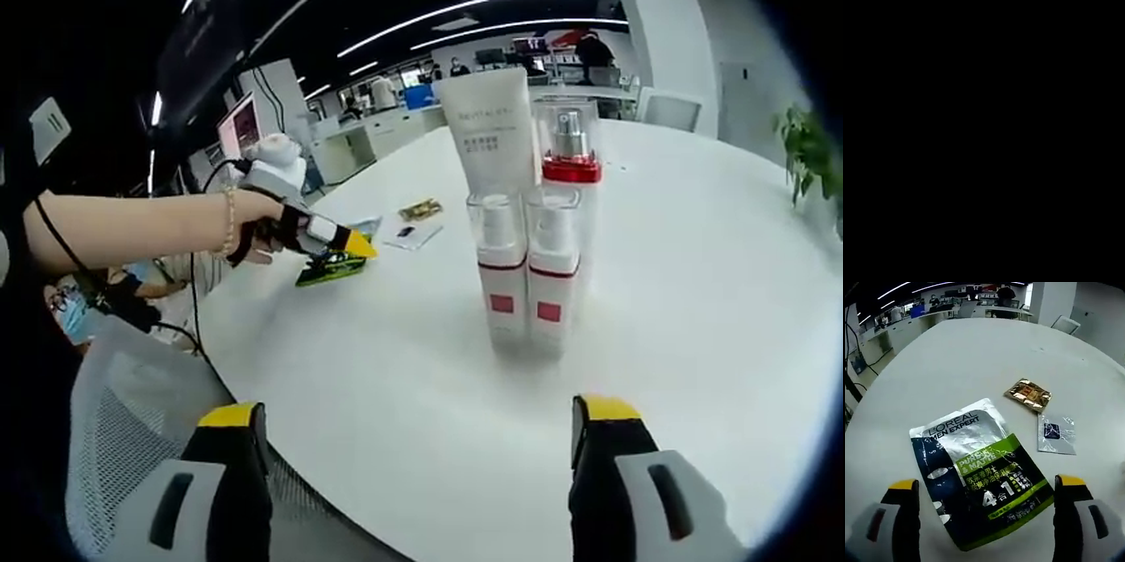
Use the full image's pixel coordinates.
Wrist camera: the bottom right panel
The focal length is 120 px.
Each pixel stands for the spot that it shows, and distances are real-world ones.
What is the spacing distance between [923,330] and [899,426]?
7.914ft

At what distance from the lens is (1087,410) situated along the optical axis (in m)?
0.173

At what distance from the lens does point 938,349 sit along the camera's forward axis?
28.8cm

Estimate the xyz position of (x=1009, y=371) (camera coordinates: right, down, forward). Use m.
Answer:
(0.048, -0.096, 0.221)

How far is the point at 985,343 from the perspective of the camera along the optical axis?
12.01 inches

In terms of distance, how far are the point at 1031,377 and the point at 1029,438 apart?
0.132m

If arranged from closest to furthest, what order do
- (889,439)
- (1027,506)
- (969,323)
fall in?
(1027,506), (889,439), (969,323)

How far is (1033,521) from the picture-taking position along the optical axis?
9.0 cm

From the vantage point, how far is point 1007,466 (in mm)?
124

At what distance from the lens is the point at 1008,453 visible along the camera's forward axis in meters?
0.131

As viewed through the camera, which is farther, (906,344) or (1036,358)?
(906,344)

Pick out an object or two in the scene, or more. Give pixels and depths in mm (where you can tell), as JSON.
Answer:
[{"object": "sachet", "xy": [978, 472], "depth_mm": 120}, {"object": "clear packet", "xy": [1057, 433]}, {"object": "gold packet", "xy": [1029, 394], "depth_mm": 184}]

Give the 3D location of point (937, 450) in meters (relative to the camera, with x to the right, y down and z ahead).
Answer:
(-0.054, 0.032, 0.131)

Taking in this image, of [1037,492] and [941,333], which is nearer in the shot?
[1037,492]

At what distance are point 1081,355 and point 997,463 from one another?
1.844 feet

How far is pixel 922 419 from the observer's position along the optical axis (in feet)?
0.519

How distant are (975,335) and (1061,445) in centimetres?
42.0

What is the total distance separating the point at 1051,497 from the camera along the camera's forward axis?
0.103 meters
